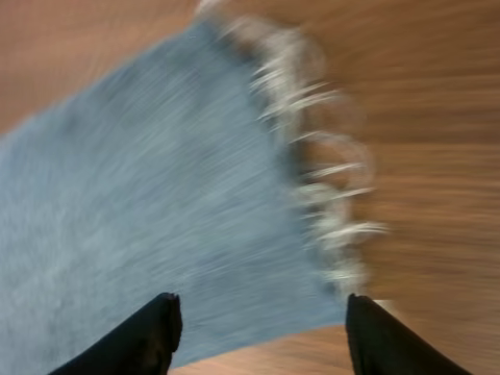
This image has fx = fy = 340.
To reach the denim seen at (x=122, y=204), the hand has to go left.
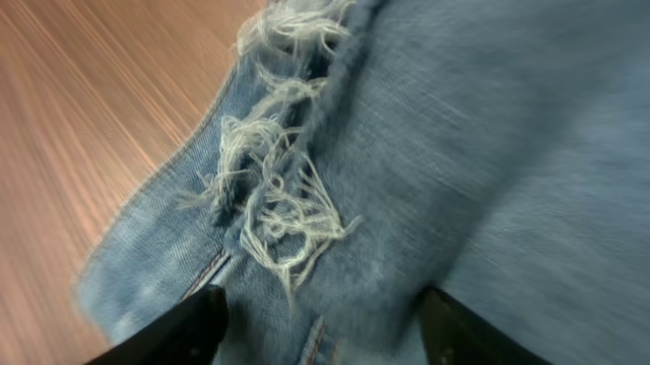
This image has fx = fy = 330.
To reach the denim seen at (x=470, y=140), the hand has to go right.
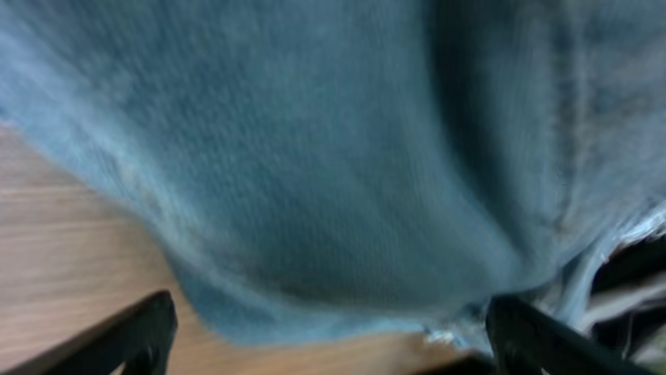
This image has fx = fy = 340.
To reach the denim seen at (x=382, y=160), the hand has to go right.
